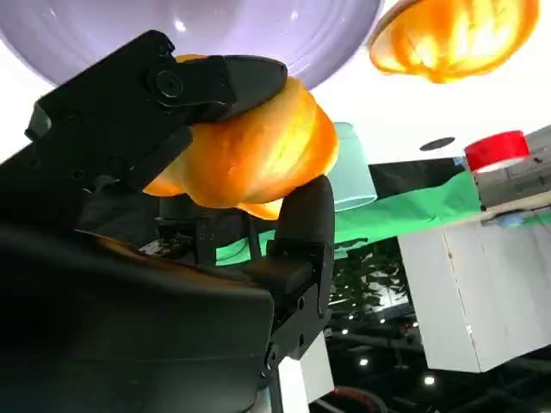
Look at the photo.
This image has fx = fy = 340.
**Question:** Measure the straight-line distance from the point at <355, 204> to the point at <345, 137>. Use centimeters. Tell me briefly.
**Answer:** Taking depth into account, the point at <355, 204> and the point at <345, 137> are 8.6 centimetres apart.

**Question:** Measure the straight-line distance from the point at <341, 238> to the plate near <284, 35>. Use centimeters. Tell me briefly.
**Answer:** Taking depth into account, the point at <341, 238> and the plate near <284, 35> are 72.1 centimetres apart.

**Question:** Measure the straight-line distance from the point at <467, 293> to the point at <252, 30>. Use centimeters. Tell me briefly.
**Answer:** Taking depth into account, the point at <467, 293> and the point at <252, 30> are 233.7 centimetres apart.

